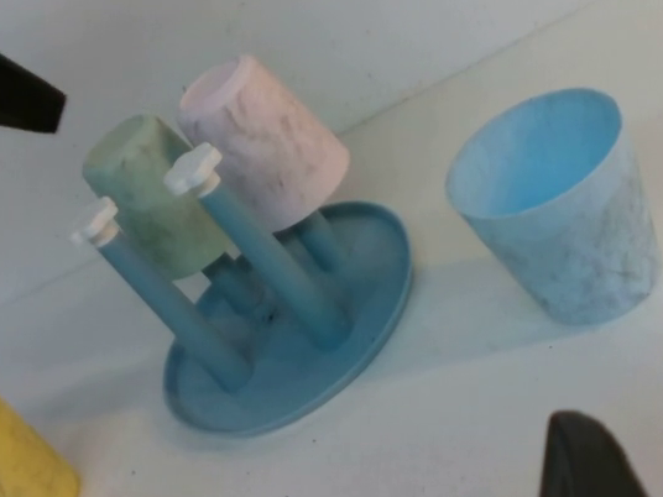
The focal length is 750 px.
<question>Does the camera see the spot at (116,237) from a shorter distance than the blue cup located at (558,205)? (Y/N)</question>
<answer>N</answer>
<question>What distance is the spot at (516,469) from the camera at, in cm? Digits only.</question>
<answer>32.7</answer>
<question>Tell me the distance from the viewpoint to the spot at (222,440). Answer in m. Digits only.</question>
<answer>0.447</answer>
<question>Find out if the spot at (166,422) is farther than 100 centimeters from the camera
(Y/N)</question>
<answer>N</answer>
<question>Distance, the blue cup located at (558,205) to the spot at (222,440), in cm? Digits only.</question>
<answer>25.2</answer>
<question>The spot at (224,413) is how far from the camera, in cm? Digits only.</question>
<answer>45.9</answer>
